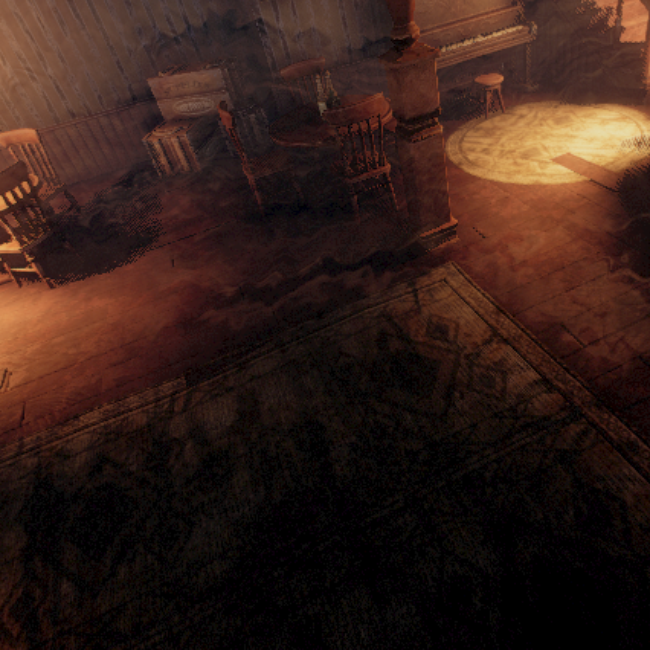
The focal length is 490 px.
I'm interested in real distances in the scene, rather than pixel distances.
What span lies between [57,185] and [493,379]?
19.0 ft

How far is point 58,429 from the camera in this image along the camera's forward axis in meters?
3.77

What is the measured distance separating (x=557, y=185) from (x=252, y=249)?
317cm

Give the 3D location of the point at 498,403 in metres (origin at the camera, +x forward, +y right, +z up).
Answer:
(2.91, 1.05, -0.47)

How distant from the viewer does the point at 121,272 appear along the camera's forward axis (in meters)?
5.34

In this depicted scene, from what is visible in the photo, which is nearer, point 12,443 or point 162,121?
point 12,443

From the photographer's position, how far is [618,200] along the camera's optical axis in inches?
164

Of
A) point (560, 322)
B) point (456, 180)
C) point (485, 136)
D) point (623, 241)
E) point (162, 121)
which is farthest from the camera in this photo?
point (162, 121)

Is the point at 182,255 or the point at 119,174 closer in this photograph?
the point at 182,255

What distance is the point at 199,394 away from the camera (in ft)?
12.0

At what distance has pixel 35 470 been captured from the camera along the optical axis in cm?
352

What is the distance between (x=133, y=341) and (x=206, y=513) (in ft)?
6.43

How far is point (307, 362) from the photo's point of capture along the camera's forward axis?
11.8ft

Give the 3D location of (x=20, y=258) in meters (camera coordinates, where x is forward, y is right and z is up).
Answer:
(5.98, -3.45, 0.80)

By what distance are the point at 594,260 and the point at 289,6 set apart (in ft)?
16.7

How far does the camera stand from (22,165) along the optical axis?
4.93m

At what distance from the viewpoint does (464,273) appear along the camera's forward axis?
12.8 ft

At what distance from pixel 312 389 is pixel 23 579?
1807 millimetres

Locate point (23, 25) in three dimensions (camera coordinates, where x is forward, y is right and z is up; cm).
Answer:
(653, -395, 398)

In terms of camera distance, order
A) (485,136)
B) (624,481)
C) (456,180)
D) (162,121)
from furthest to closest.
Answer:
(162,121)
(485,136)
(456,180)
(624,481)

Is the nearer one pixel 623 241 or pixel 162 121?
pixel 623 241

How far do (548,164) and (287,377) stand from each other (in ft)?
12.0

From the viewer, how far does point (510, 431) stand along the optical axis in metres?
2.76
